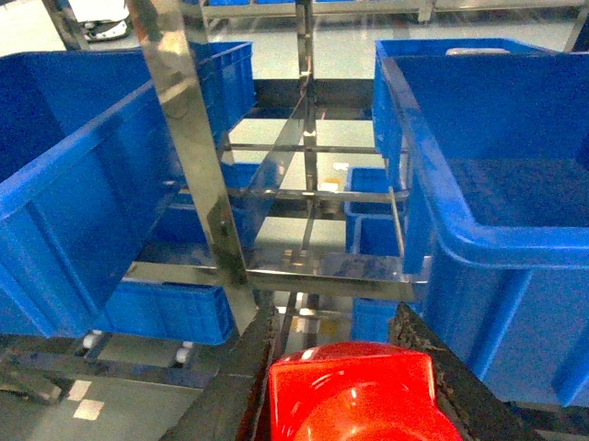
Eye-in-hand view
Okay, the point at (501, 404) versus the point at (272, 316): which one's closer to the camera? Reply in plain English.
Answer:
The point at (501, 404), by the look of it.
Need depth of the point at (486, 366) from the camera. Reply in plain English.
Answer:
Its depth is about 10.1 inches.
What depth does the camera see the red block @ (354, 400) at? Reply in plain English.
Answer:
Somewhere near 2.6 inches.
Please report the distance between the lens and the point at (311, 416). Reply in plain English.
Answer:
The point at (311, 416) sits about 2.6 inches away.
